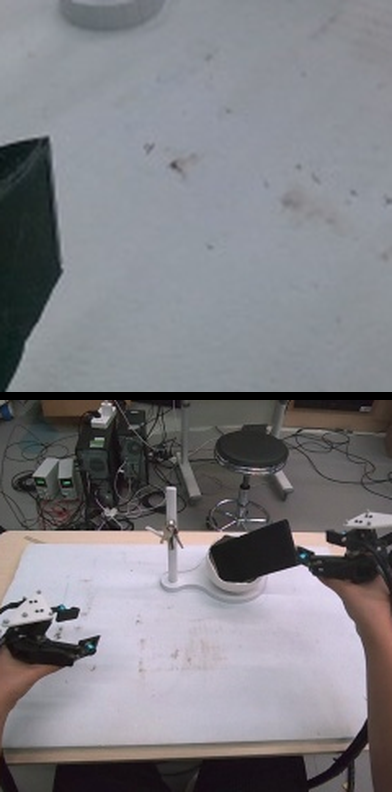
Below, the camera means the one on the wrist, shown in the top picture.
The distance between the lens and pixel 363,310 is 20.5 centimeters.
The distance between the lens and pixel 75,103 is 28.0 centimeters.
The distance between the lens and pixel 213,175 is 24.8 centimeters.
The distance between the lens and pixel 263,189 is 24.3 centimeters.
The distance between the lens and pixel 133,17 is 31.9 centimeters.
